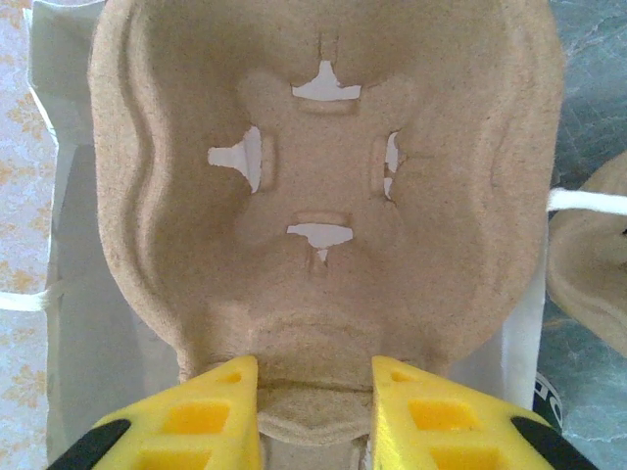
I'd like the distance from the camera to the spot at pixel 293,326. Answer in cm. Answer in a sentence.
The spot at pixel 293,326 appears at a camera distance of 9.1 centimetres.
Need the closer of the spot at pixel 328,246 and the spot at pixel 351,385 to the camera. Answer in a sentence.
In the comparison between the spot at pixel 328,246 and the spot at pixel 351,385, the closer to the camera is the spot at pixel 351,385.
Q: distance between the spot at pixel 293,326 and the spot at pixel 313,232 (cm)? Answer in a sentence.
A string stretched from the spot at pixel 293,326 to the spot at pixel 313,232 would measure 4.2 centimetres.
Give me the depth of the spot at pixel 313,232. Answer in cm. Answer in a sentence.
The z-distance from the camera to the spot at pixel 313,232 is 12.6 centimetres.
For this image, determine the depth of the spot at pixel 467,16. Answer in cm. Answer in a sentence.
From where the picture was taken, the spot at pixel 467,16 is about 8.4 centimetres away.
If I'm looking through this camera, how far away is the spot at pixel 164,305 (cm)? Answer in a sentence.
The distance between the lens and the spot at pixel 164,305 is 9.0 centimetres.
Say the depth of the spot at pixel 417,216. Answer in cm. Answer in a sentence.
Measured from the camera, the spot at pixel 417,216 is 11.4 centimetres away.
